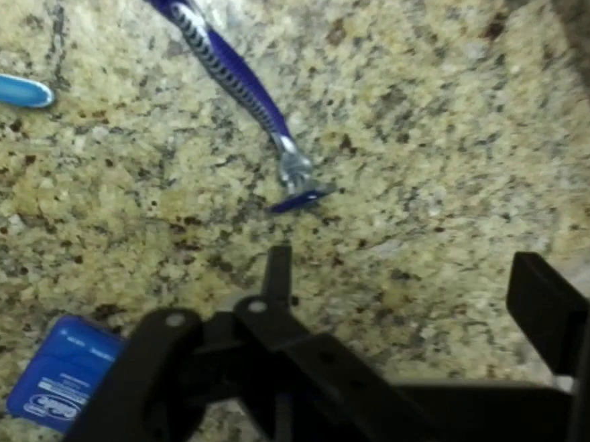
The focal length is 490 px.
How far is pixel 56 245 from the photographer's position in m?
0.241

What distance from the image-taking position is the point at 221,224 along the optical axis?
256 mm

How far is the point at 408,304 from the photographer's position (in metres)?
0.292

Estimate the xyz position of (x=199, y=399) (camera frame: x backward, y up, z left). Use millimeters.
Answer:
(-115, -41, 22)

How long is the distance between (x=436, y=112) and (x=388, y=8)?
0.199ft

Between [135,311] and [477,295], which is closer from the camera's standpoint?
[135,311]

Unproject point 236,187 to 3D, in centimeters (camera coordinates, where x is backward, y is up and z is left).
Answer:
(-25.4, 1.7, 3.0)

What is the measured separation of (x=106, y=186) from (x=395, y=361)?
0.193m

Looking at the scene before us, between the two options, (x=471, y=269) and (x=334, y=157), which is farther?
(x=471, y=269)

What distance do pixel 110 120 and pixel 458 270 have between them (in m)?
0.209

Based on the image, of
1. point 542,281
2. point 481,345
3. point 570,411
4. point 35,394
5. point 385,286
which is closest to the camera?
point 570,411

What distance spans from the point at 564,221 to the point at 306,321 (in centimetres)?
17.4

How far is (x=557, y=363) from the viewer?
0.133 metres

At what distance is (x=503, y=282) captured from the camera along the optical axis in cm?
30.3

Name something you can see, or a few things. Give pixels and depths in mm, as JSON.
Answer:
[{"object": "razor", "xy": [239, 81], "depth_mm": 241}]

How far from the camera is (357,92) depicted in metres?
0.257

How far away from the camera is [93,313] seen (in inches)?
9.94

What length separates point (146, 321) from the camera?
11.2cm
